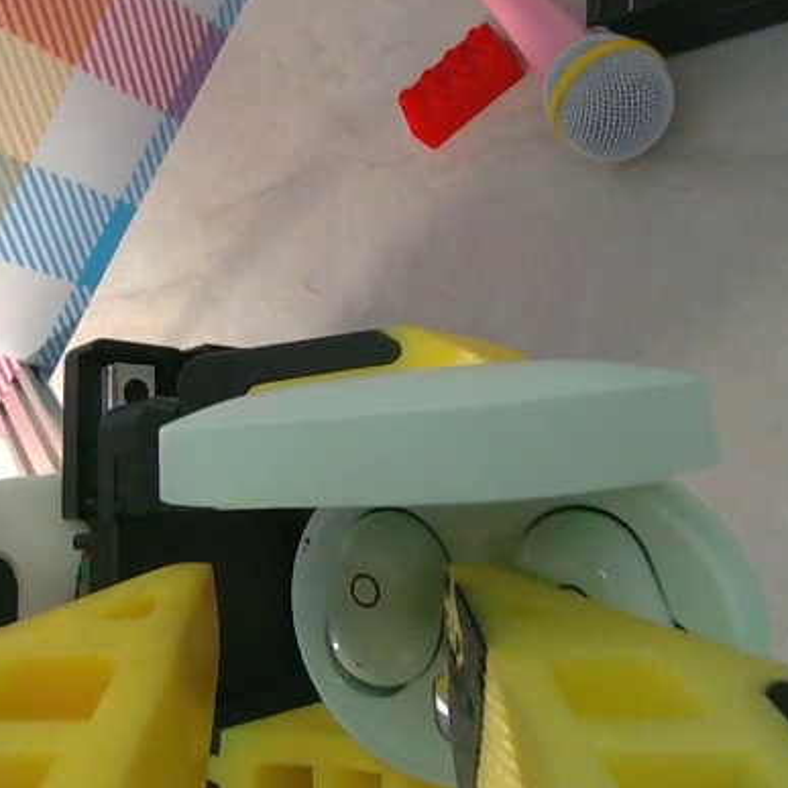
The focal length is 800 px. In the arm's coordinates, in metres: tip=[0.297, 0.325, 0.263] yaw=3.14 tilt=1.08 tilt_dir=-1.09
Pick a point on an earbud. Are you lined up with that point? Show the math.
Earbud: at (387, 607)
Where the gripper would land, going straight down: (393, 611)
Gap right in the image ≈ -0.001 m
Gap up in the image ≈ 0.000 m
Image right, in the arm's axes = (cos(yaw), sin(yaw)) = (cos(3.14), sin(3.14)) = (-1.000, 0.002)
Image up, in the arm's axes = (-sin(yaw), cos(yaw)) = (-0.002, -1.000)
Move = gap right × image right + gap up × image up = -0.001 × (-1.000, 0.002) + 0.000 × (-0.002, -1.000) = (0.001, 0.000) m
Target = tip + move = (0.297, 0.325) + (0.001, 0.000) = (0.298, 0.325) m
Length of the move = √(0.001² + 0.000²) = 0.001 m
Lined up (within 0.02 m)? 0.001 < 0.02, so yes
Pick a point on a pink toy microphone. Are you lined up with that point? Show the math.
Pink toy microphone: at (607, 88)
Where the gripper would land, going straight down: (393, 611)
Gap right in the image ≈ -0.017 m (measured parallel to the ground, though from here the point appears right of the landing spot)
Gap up in the image ≈ 0.210 m
Image right, in the arm's axes = (cos(yaw), sin(yaw)) = (cos(3.14), sin(3.14)) = (-1.000, 0.002)
Image up, in the arm's axes = (-sin(yaw), cos(yaw)) = (-0.002, -1.000)
Move = gap right × image right + gap up × image up = -0.017 × (-1.000, 0.002) + 0.210 × (-0.002, -1.000) = (0.017, -0.210) m
Target = tip + move = (0.297, 0.325) + (0.017, -0.210) = (0.314, 0.115) m
Length of the move = √(0.017² + (-0.210)²) = 0.211 m
Lined up (within 0.02 m)? 0.211 ≥ 0.02, so no
